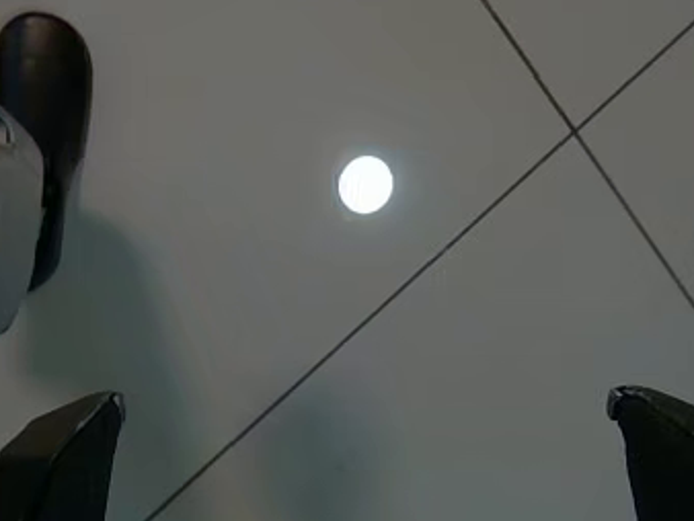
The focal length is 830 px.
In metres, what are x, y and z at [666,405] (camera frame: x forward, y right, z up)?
(0.109, 0.041, -0.019)

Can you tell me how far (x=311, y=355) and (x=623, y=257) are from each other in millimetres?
326

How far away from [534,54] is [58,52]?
41.1 centimetres

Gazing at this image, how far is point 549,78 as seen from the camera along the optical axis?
30.47 inches

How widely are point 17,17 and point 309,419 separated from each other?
0.430m

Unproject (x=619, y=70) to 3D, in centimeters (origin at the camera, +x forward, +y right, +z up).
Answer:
(79.6, 25.1, 17.5)

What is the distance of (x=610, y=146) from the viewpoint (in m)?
0.808

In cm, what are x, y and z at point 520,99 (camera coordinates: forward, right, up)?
(77.1, 15.6, 14.5)

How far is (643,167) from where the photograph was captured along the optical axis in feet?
2.702

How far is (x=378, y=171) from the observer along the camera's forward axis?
2.455 feet

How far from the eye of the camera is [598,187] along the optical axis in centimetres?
81.4

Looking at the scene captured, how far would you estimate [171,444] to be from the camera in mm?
749

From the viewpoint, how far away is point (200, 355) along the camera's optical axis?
0.738 meters

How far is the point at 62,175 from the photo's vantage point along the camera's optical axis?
25.89 inches

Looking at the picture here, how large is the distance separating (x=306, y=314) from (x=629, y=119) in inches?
14.04

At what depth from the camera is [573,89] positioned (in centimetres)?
78.4

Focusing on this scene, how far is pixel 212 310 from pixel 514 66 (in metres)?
0.346

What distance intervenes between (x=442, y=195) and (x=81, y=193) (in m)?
0.319
